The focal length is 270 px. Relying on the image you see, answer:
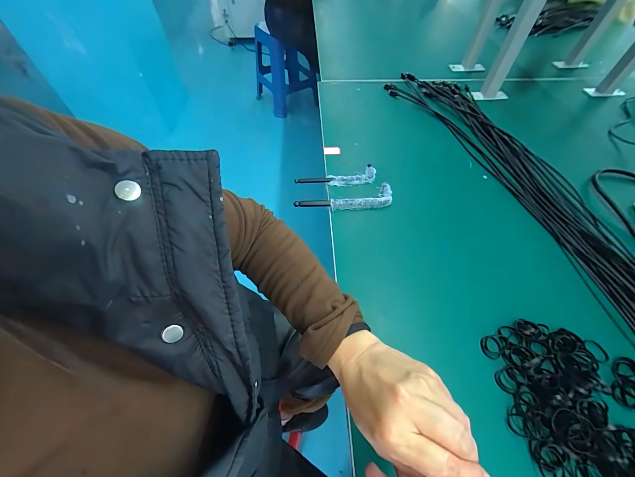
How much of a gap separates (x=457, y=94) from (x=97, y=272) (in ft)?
2.637

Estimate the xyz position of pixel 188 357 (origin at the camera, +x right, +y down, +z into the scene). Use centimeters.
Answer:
(-7.7, 7.1, 16.1)

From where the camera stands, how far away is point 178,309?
14.8 cm

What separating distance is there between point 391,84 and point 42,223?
800mm

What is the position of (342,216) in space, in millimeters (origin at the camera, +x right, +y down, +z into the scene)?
(46, -40, 491)

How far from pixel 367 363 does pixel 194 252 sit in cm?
17.1

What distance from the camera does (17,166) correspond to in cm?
10.3

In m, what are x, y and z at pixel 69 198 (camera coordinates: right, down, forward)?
(-0.103, -0.016, 0.111)

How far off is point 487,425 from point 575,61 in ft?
3.334

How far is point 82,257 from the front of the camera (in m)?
0.115

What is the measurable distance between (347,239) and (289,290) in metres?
0.273

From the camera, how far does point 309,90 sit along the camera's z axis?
1.635m

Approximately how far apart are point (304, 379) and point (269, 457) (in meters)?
0.159

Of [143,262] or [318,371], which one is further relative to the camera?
[318,371]

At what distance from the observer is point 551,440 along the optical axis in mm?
278

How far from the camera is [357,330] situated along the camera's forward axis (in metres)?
0.256

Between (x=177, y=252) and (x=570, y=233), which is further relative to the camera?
(x=570, y=233)

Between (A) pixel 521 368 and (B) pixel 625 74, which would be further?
(B) pixel 625 74

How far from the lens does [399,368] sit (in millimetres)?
215

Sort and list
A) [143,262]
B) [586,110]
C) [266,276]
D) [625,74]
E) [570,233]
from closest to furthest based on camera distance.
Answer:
[143,262] → [266,276] → [570,233] → [625,74] → [586,110]

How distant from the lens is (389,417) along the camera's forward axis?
7.16 inches

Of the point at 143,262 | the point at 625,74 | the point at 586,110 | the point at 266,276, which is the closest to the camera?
the point at 143,262

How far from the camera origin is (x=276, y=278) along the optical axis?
296 millimetres
